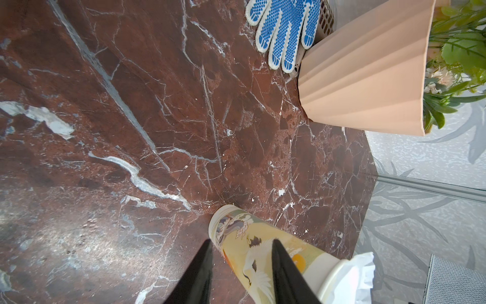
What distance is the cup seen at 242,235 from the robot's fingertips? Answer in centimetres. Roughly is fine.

11 centimetres

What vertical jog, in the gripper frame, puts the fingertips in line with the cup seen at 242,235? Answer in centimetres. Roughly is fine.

down 8 centimetres

